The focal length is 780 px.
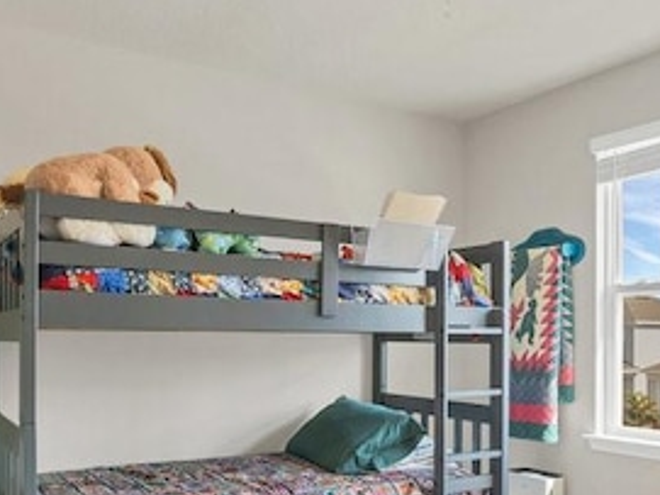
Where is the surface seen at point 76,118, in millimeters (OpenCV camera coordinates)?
(-1133, -560, 3705)

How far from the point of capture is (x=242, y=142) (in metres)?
4.13

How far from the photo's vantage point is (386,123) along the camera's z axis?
15.2ft

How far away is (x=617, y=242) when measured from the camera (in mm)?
3927

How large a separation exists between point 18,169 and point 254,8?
4.07ft

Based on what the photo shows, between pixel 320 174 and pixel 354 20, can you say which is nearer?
pixel 354 20

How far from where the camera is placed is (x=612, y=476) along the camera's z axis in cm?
370

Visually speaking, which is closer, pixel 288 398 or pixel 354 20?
pixel 354 20

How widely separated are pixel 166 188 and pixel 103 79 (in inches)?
41.0

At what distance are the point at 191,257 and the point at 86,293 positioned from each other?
1.26 ft

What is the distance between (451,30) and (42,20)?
1745 millimetres

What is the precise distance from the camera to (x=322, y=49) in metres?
3.79

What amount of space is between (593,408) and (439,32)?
1986 mm

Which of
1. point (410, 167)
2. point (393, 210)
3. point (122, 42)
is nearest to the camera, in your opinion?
point (393, 210)

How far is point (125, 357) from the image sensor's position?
3.67 meters

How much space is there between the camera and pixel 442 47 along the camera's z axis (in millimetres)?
3707

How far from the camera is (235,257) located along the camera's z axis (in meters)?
2.90

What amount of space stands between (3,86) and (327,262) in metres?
1.64

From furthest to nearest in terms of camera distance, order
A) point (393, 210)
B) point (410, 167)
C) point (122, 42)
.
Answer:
1. point (410, 167)
2. point (122, 42)
3. point (393, 210)

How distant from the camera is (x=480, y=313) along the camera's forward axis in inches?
139

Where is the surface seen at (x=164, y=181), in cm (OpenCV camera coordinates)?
(-62, -24, 308)

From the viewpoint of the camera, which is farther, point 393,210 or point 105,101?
point 105,101

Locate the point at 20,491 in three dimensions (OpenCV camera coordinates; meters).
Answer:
(-1.02, 0.81, 2.56)
